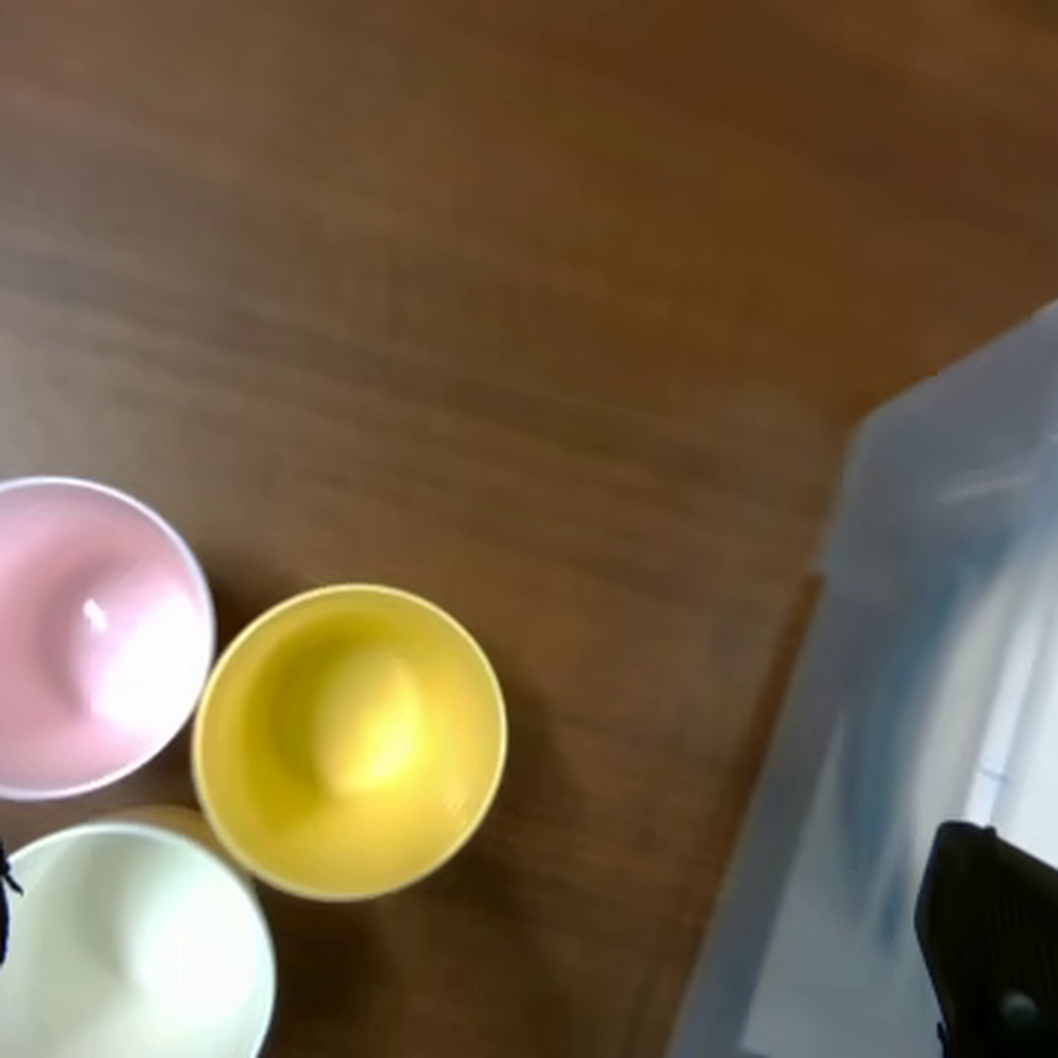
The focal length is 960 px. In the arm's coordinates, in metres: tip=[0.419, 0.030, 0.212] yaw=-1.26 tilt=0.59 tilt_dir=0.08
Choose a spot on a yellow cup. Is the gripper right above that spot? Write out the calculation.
Yellow cup: at (354, 715)
Where the gripper would land: (360, 713)
Gap right in the image ≈ -0.002 m
Gap up in the image ≈ 0.000 m
Image right, in the arm's axes = (cos(yaw), sin(yaw)) = (cos(-1.26), sin(-1.26)) = (0.306, -0.952)
Image up, in the arm's axes = (-sin(yaw), cos(yaw)) = (0.952, 0.306)
Move = gap right × image right + gap up × image up = -0.002 × (0.306, -0.952) + 0.000 × (0.952, 0.306) = (-0.001, 0.002) m
Goal = tip + move = (0.419, 0.030) + (-0.001, 0.002) = (0.418, 0.032) m
Length of the move = √((-0.001)² + 0.002²) = 0.002 m
Lined up (within 0.02 m)? 0.002 < 0.02, so yes
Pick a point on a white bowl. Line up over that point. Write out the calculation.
White bowl: at (136, 980)
Where the gripper would land: (360, 713)
Gap right in the image ≈ -0.067 m
Gap up in the image ≈ -0.080 m
Image right, in the arm's axes = (cos(yaw), sin(yaw)) = (cos(-1.26), sin(-1.26)) = (0.306, -0.952)
Image up, in the arm's axes = (-sin(yaw), cos(yaw)) = (0.952, 0.306)
Move = gap right × image right + gap up × image up = -0.067 × (0.306, -0.952) + (-0.080) × (0.952, 0.306) = (-0.097, 0.039) m
Goal = tip + move = (0.419, 0.030) + (-0.097, 0.039) = (0.322, 0.069) m
Length of the move = √((-0.097)² + 0.039²) = 0.105 m
Lined up before moving (within 0.02 m)? 0.105 ≥ 0.02, so no
